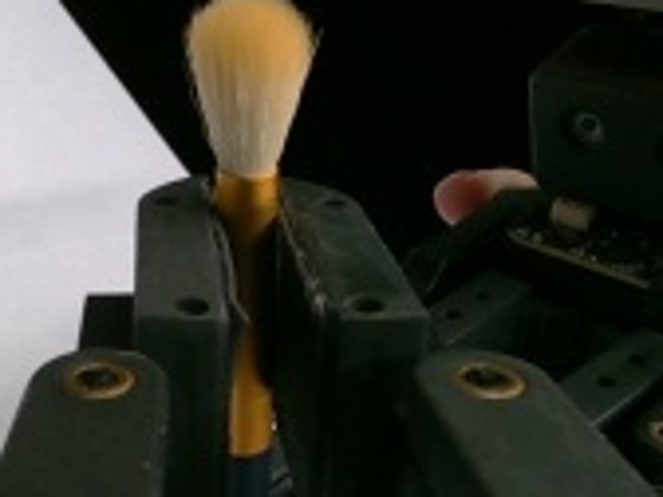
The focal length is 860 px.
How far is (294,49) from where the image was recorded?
9.6 cm

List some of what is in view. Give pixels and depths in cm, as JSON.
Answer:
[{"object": "brush", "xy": [250, 116], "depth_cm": 9.6}]

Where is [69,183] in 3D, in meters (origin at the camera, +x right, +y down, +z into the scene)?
(-0.122, -0.030, 0.385)

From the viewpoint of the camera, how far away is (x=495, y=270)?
193 mm

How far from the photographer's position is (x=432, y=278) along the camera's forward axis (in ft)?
0.607

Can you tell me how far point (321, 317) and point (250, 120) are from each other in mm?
27

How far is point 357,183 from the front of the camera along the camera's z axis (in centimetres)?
101.2

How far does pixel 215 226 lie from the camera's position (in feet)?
0.328

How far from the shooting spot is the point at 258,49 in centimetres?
9.3

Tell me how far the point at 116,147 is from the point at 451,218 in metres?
0.272

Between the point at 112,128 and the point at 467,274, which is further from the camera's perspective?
the point at 112,128

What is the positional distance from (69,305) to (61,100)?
14.6cm

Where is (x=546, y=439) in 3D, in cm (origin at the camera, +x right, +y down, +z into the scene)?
(1.6, 1.5, 6.9)

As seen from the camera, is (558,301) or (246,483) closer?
(246,483)

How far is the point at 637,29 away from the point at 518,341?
0.217 feet

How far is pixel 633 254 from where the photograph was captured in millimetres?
183

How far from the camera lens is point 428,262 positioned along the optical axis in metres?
0.191

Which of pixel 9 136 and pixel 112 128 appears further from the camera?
pixel 112 128
